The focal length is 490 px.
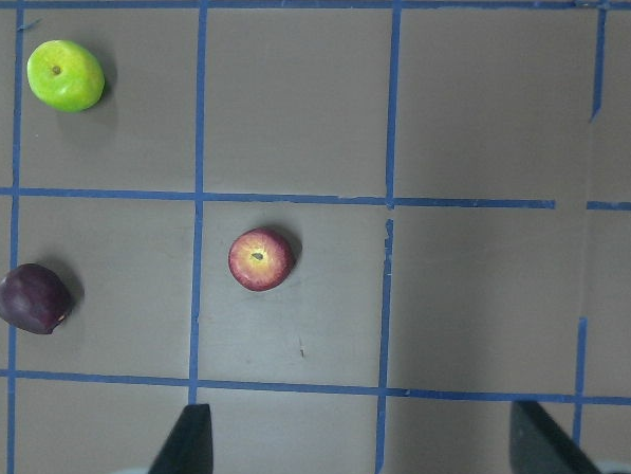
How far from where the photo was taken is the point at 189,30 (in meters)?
0.609

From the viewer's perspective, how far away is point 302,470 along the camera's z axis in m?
0.621

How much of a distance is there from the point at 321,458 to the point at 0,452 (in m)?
0.424

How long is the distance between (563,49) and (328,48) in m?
0.282

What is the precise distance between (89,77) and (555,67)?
1.806 ft

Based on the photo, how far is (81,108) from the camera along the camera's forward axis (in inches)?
23.16

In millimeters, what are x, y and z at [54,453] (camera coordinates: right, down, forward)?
(-341, 283, 641)

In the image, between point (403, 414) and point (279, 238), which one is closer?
point (279, 238)

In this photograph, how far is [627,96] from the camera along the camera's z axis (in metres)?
0.580

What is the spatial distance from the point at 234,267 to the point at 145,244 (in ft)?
0.472

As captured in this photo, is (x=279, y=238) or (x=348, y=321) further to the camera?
(x=348, y=321)

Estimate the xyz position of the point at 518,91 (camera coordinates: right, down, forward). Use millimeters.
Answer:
(244, -175, 587)

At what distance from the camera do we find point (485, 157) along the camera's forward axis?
59.3 cm

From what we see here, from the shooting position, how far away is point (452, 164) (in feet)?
1.954

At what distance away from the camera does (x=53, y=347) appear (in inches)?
25.06

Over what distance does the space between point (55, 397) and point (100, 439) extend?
0.081 meters

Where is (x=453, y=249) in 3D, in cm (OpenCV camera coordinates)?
(17.0, 1.5, 59.9)

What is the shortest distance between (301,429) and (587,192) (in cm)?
45.6

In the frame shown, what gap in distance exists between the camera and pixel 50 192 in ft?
2.064

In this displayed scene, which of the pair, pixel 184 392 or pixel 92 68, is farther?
pixel 184 392

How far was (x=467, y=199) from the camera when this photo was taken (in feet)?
1.955
